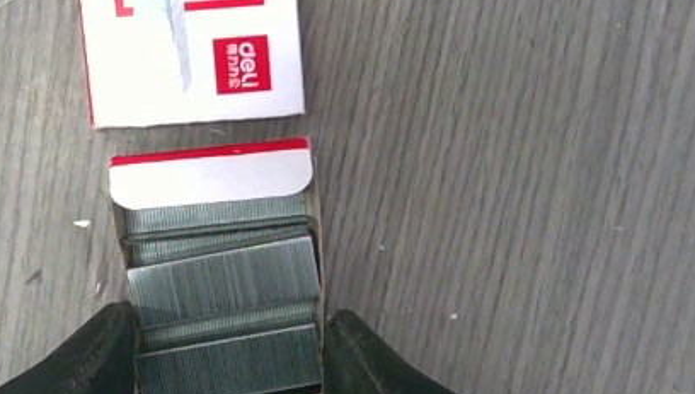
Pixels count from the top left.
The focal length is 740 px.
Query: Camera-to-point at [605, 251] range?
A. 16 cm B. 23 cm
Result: A
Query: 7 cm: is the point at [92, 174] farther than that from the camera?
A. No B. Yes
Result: B
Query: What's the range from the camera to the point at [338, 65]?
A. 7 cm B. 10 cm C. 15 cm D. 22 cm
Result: C
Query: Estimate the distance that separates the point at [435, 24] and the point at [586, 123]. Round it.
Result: 4 cm.
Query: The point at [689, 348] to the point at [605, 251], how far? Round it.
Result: 3 cm.
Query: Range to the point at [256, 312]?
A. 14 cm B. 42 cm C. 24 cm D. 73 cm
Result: A
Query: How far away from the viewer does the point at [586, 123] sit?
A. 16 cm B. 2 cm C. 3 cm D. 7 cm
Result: A
